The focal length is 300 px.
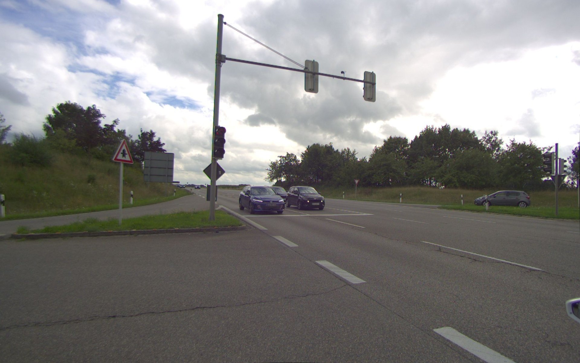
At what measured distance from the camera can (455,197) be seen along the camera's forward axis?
1384 inches

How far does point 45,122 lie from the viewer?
4144 centimetres

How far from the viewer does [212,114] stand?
1110 centimetres

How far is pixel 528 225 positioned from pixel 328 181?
46491mm

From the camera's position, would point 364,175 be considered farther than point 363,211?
Yes

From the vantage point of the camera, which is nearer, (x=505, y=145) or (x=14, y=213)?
(x=14, y=213)

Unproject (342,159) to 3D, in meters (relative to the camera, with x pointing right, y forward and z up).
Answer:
(11.53, 68.43, 5.31)

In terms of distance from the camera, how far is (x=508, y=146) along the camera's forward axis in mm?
36567

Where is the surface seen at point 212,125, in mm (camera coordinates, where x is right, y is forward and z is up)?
(-2898, 10850, 2033)

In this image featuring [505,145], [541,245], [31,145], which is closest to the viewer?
[541,245]

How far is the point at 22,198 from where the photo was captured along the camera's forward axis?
1788 centimetres

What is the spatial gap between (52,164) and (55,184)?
4.29 metres

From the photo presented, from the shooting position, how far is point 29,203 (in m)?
17.8

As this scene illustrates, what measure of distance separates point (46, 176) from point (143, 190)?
12.5 metres

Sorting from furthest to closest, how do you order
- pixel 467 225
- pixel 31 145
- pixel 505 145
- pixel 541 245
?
pixel 505 145 → pixel 31 145 → pixel 467 225 → pixel 541 245

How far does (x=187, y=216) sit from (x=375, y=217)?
8.15 meters

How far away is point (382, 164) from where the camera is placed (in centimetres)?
4862

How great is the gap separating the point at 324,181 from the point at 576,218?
48.4 meters

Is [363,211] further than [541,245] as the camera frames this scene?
Yes

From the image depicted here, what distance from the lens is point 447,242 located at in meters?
8.04

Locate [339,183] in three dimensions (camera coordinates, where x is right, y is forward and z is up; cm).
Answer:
(916, 5700, 5)

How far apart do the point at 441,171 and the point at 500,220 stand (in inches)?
1449

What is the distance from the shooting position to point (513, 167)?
3538 centimetres
